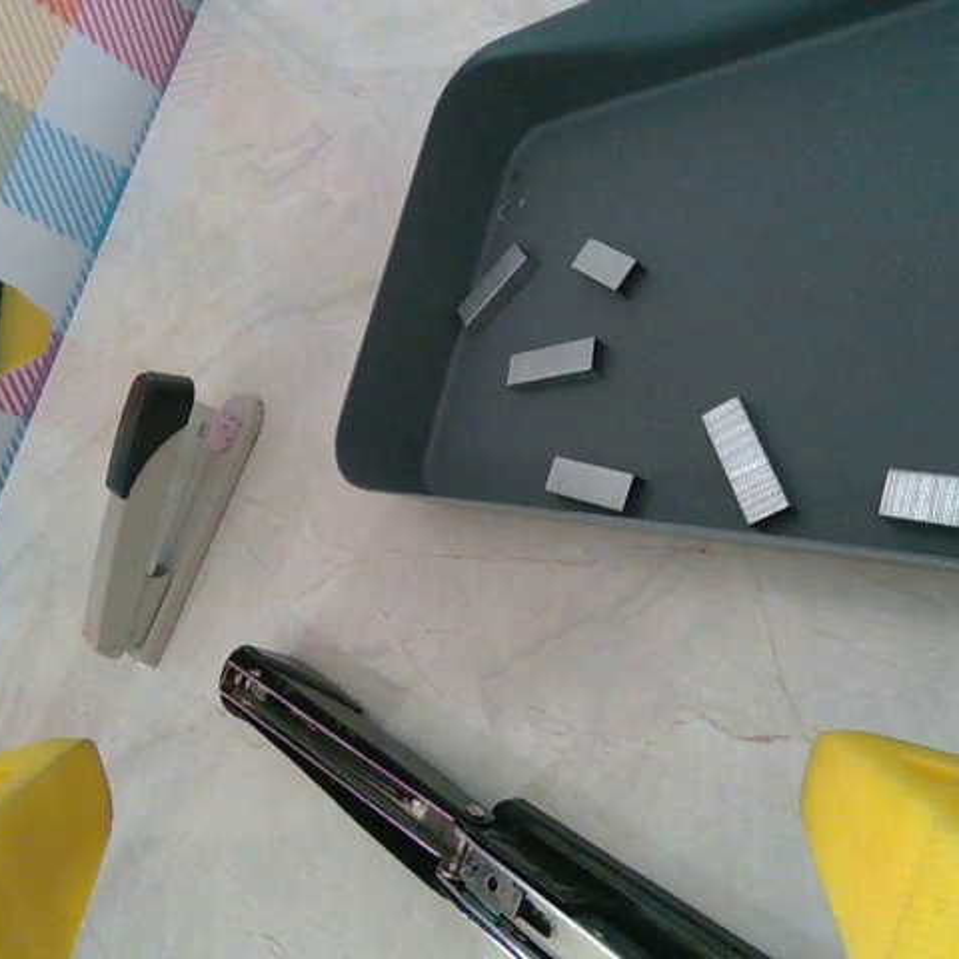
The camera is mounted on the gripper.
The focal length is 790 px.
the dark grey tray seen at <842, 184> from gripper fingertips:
8.6 in
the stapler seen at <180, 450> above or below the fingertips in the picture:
above
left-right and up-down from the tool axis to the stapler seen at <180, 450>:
5.3 in left, then 3.4 in down
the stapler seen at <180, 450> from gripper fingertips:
13.1 in
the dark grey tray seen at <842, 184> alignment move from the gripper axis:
4.6 in right, then 2.0 in up
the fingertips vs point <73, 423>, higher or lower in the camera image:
lower
